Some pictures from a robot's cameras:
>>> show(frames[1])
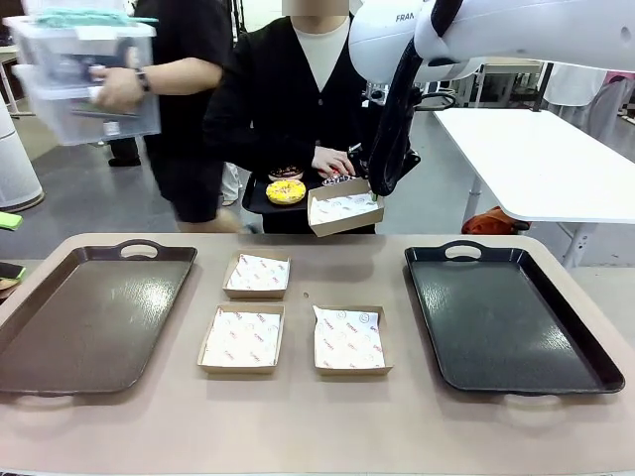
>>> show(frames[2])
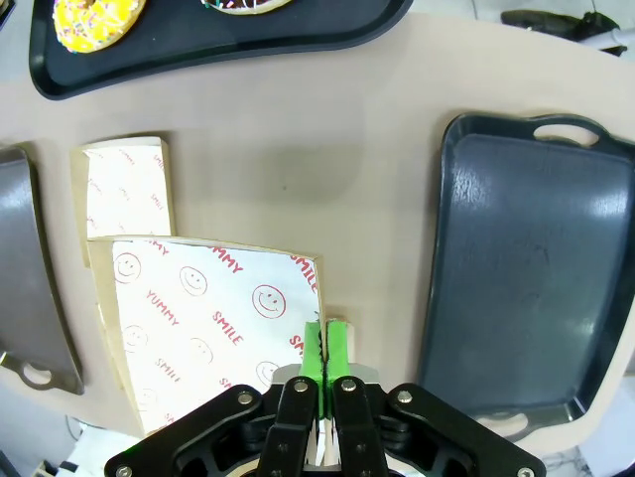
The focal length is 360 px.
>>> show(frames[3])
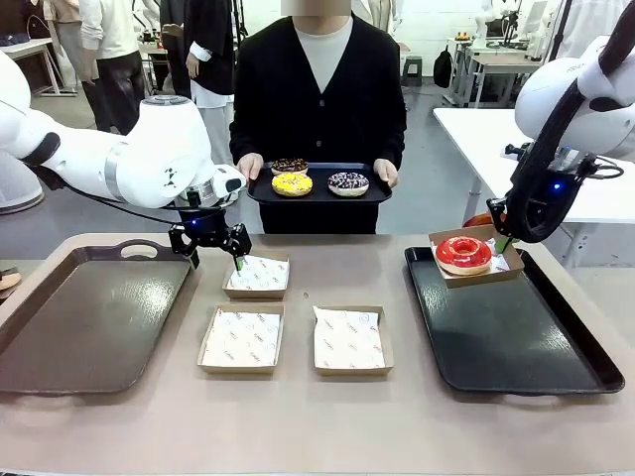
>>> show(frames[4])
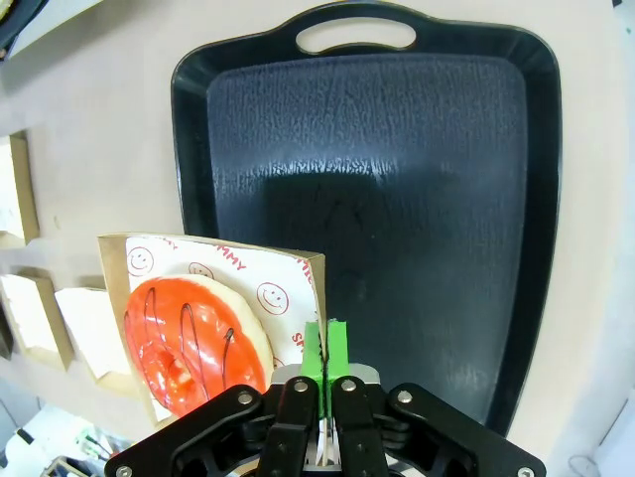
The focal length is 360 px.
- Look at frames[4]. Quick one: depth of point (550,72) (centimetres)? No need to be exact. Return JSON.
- {"estimate_cm": 19}
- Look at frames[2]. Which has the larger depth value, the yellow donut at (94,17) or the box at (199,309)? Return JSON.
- {"estimate": "yellow donut"}
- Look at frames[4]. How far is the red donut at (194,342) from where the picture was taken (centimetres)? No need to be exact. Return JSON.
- {"estimate_cm": 14}
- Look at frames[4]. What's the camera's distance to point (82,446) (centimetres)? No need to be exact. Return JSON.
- {"estimate_cm": 67}
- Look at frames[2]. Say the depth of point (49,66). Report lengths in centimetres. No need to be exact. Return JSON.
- {"estimate_cm": 32}
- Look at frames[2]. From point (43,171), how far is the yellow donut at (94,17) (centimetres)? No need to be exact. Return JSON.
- {"estimate_cm": 21}
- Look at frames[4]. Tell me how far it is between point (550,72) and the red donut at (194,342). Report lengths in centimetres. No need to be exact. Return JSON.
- {"estimate_cm": 27}
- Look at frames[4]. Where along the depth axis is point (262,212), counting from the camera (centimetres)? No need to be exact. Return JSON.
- {"estimate_cm": 29}
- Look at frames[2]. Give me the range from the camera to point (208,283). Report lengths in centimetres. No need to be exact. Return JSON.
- {"estimate_cm": 16}
